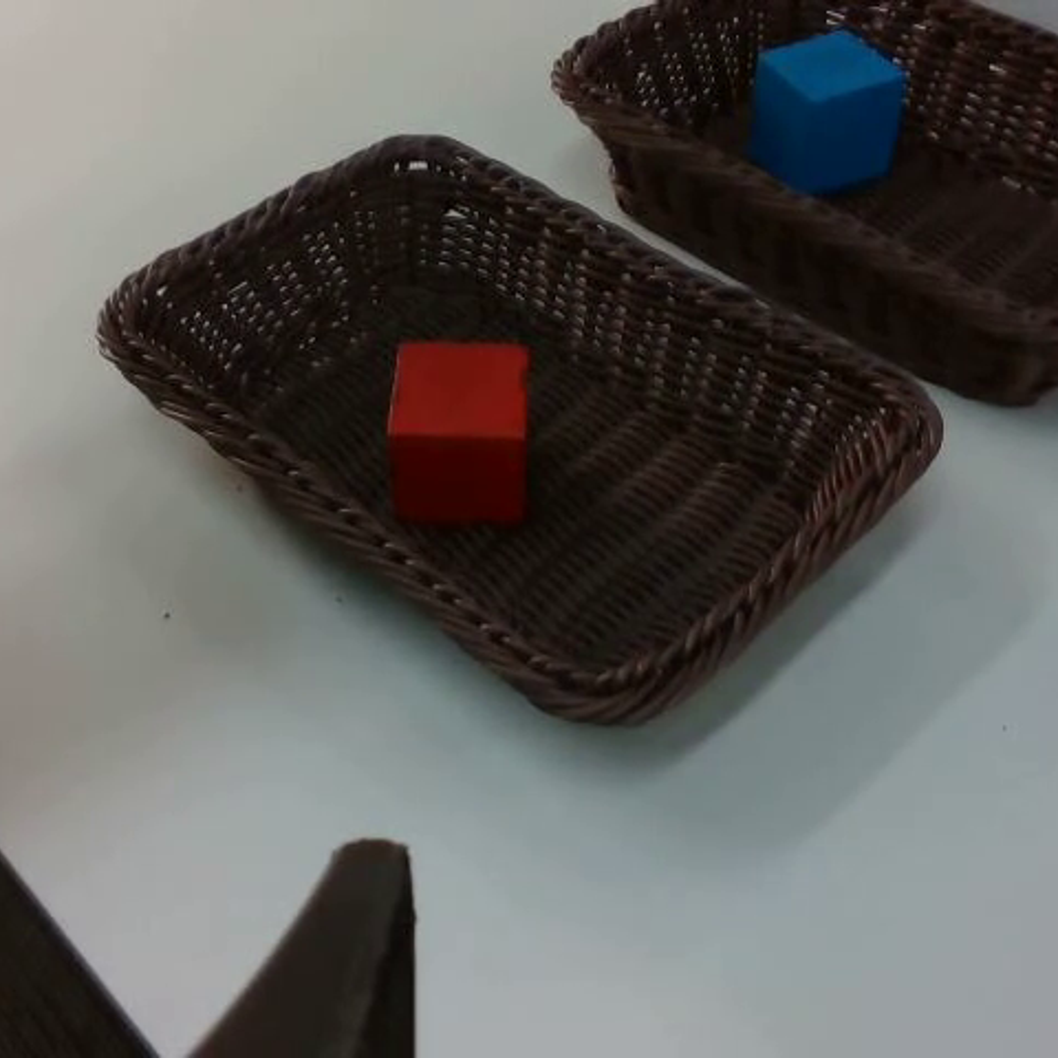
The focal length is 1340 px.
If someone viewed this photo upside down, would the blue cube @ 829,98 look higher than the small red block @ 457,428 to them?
No
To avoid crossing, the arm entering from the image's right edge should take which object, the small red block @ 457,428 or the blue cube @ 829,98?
The blue cube
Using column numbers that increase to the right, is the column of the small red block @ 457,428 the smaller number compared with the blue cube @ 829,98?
Yes
